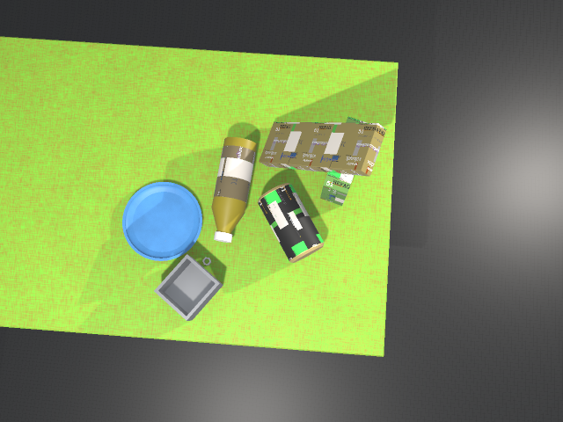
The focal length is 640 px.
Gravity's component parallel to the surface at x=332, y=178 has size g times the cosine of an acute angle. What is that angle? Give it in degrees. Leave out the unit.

90

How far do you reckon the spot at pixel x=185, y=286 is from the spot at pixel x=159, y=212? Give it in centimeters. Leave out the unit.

14

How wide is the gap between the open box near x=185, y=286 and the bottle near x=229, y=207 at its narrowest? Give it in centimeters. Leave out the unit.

5

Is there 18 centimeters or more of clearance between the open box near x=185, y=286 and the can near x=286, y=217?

no

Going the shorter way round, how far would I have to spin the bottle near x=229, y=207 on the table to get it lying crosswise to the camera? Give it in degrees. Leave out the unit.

80

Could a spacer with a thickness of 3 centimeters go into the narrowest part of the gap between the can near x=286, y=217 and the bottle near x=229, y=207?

no

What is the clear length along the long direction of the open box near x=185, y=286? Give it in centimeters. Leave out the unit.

7

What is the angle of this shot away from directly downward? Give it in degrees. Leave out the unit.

10

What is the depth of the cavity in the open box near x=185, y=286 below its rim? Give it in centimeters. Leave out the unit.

5

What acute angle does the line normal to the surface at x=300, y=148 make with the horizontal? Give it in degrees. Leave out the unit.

44

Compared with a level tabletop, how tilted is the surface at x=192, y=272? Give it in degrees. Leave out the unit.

0

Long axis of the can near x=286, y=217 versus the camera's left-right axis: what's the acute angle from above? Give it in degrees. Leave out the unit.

62

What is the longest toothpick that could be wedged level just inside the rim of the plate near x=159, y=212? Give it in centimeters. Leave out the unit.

13

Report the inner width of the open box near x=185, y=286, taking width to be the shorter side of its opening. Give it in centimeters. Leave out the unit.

6

